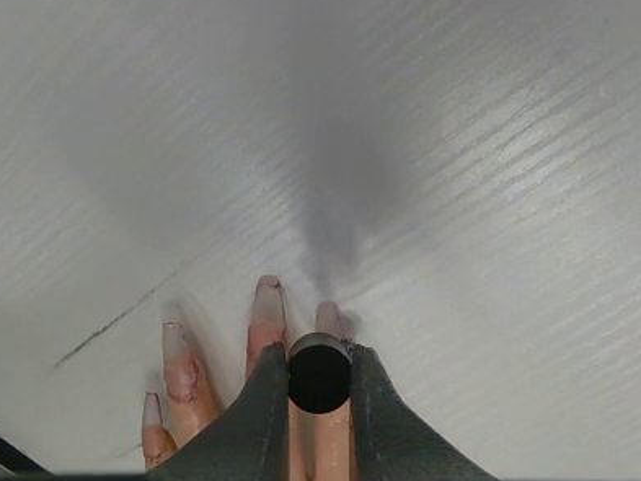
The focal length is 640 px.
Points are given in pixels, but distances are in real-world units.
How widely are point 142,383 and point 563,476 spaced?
135 millimetres

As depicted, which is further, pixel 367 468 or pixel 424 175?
pixel 424 175

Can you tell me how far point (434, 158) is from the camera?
0.152m

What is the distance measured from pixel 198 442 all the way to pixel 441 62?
0.314 feet

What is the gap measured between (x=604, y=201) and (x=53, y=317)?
0.153 metres

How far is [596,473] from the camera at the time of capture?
193 mm

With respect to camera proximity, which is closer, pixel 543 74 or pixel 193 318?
pixel 543 74

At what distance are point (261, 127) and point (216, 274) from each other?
0.044m

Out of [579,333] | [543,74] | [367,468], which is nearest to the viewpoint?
[367,468]

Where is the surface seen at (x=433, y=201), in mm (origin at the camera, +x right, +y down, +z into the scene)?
(27, -9, 157)

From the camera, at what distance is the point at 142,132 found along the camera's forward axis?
0.515 feet

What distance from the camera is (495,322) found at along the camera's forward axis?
0.171 m

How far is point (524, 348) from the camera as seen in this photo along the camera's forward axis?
6.85 inches

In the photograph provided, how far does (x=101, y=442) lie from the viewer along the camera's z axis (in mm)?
210

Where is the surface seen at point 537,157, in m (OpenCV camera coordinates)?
(0.050, -0.019, 0.149)

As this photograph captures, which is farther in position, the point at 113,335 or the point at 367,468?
the point at 113,335

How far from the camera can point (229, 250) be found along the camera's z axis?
17.0 cm

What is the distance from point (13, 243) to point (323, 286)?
0.281ft

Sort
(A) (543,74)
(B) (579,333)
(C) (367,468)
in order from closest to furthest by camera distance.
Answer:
1. (C) (367,468)
2. (A) (543,74)
3. (B) (579,333)

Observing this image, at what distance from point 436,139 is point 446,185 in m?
0.012

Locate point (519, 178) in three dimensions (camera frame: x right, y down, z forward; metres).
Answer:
(0.047, -0.015, 0.152)

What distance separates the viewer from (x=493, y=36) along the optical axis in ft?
0.452

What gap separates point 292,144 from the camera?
15.4 centimetres
